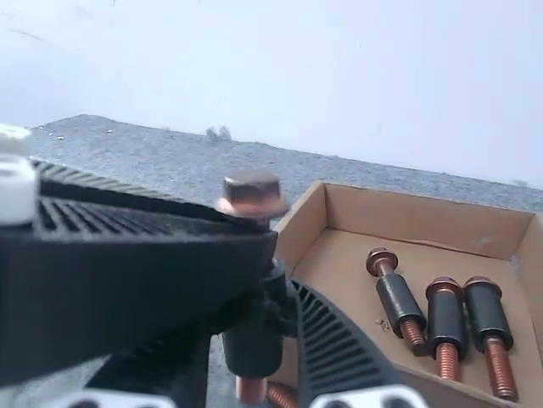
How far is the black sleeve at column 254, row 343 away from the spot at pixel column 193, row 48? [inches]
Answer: 18 in
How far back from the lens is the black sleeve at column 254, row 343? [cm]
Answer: 12 cm
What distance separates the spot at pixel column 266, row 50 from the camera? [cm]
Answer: 44 cm
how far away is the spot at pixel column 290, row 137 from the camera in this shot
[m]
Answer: 0.48 m
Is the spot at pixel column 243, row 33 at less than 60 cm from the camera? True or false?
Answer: true
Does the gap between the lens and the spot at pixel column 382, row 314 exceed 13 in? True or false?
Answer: false
